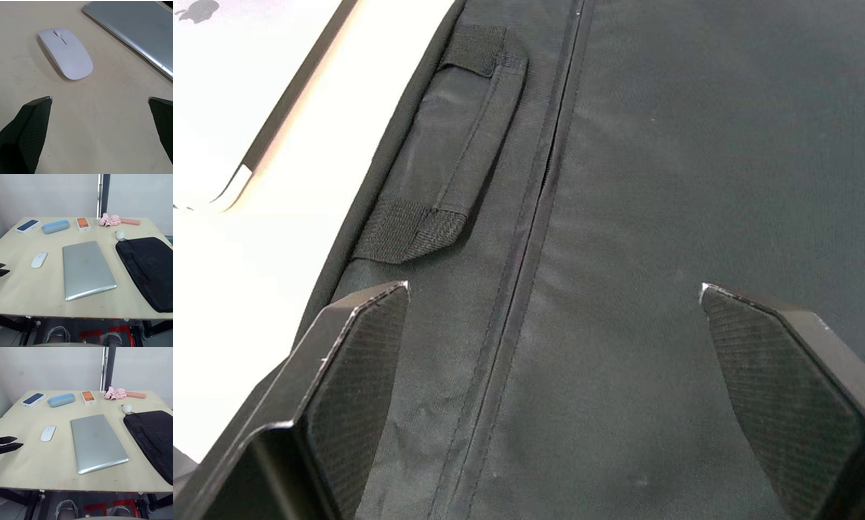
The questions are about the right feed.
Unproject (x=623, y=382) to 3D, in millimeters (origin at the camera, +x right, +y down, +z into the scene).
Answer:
(42, 49, 169)

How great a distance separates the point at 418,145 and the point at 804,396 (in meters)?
0.213

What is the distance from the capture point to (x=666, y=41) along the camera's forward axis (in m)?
0.262

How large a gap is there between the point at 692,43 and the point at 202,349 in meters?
0.313

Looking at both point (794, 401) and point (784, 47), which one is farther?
point (784, 47)

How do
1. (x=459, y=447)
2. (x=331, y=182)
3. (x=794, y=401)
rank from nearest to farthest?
(x=794, y=401) → (x=459, y=447) → (x=331, y=182)

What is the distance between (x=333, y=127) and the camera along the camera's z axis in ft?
0.824

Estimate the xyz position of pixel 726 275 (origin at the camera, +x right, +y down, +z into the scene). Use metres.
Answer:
(0.093, 0.008, 0.188)

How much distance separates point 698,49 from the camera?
25.7cm

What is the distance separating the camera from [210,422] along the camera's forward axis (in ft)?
0.565

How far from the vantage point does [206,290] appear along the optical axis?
20.3 cm

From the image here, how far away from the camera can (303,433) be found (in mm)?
58

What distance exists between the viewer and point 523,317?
0.605ft

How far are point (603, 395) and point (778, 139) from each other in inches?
6.53

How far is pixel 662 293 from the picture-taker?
0.185 metres

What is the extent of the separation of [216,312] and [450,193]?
0.124 meters

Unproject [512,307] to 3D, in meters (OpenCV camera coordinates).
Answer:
(-0.003, 0.022, 0.187)

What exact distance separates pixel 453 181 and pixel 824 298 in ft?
0.593

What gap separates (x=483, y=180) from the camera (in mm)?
221

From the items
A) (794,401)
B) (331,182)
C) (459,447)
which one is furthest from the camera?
(331,182)

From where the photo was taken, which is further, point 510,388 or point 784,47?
point 784,47

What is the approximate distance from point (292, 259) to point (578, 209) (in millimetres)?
143

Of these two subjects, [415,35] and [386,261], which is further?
[415,35]
